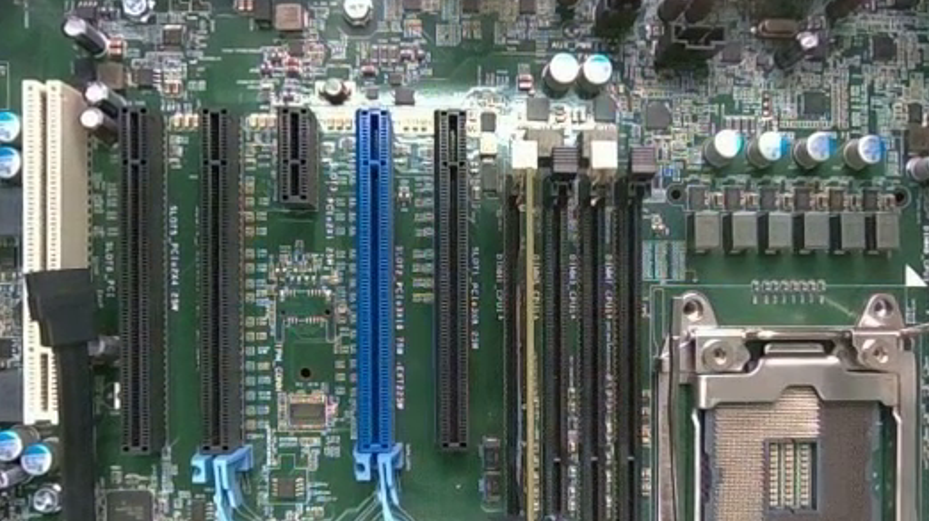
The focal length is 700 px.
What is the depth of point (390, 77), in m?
0.193
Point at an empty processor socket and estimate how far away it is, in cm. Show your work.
Position in the image: (799, 466)
Edges: (693, 471), (916, 468)
Size in pixels = √((916 - 693)² + (471 - 468)²) = 223 px
True size ≈ 6.7 cm
Depth = focal length × true size / size in pixels = 700 × 6.7 / 223 = 21.0 cm
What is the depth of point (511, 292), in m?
0.195
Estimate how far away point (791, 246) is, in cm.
19.6
